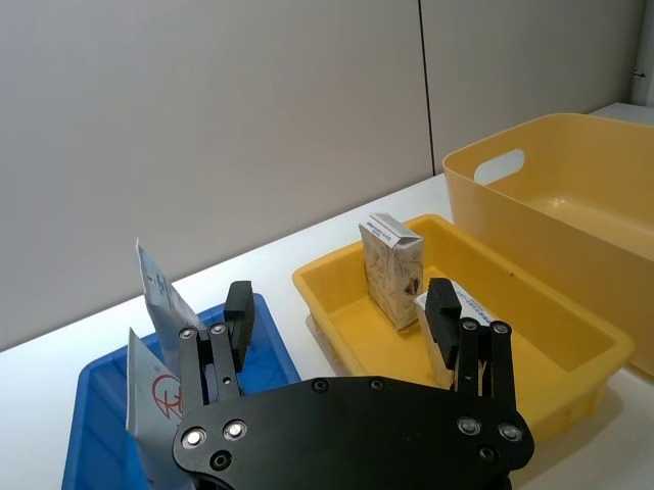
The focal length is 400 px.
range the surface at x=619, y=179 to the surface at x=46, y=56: 66.2cm
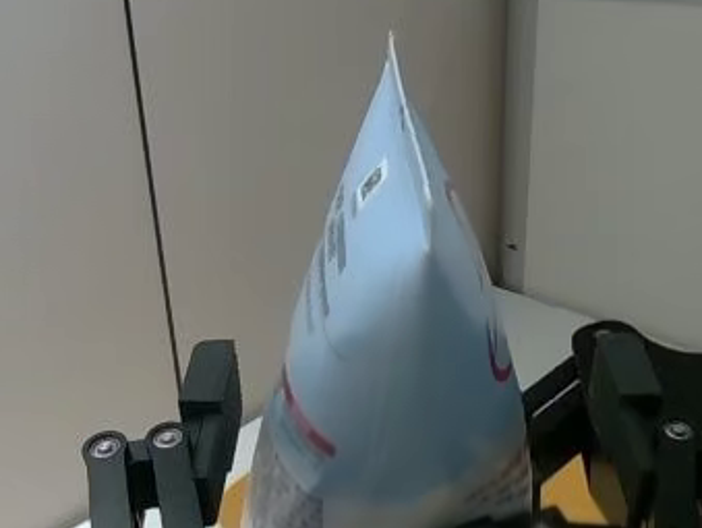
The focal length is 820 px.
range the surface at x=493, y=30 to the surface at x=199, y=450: 79.7cm
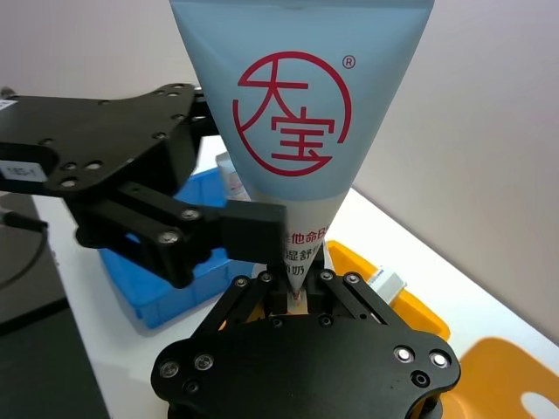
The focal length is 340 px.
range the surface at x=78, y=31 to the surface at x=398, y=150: 72.9cm
